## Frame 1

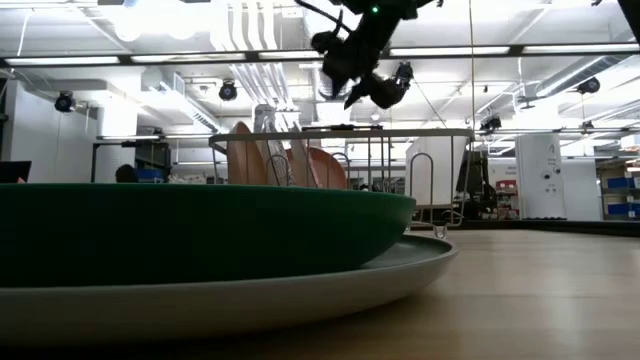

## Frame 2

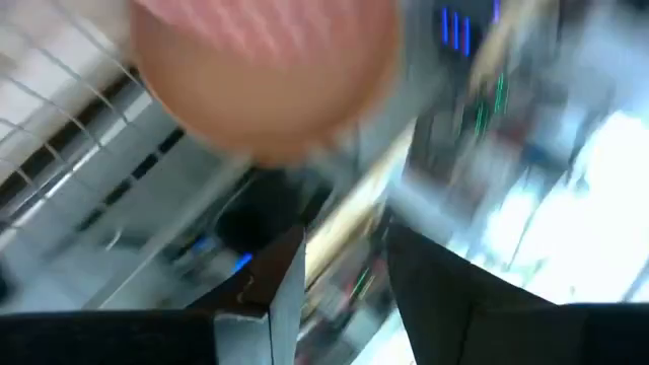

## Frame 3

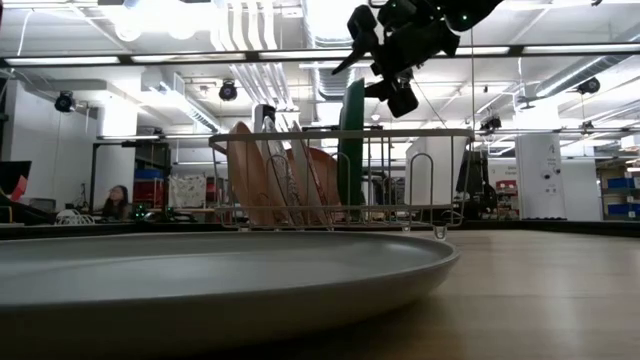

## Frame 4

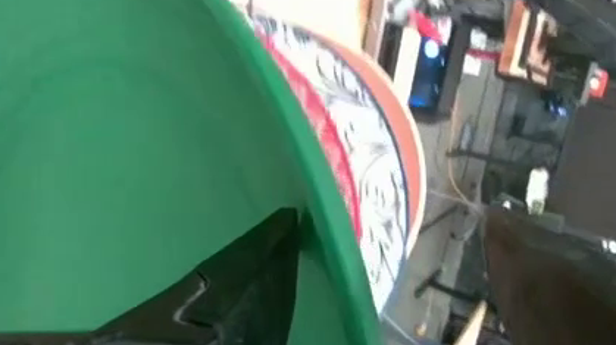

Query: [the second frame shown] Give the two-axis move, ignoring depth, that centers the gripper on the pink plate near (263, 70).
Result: left: 54 mm and up: 47 mm
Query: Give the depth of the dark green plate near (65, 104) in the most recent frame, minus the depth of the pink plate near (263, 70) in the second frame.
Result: -76 mm
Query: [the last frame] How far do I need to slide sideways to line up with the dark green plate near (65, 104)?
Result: left: 110 mm
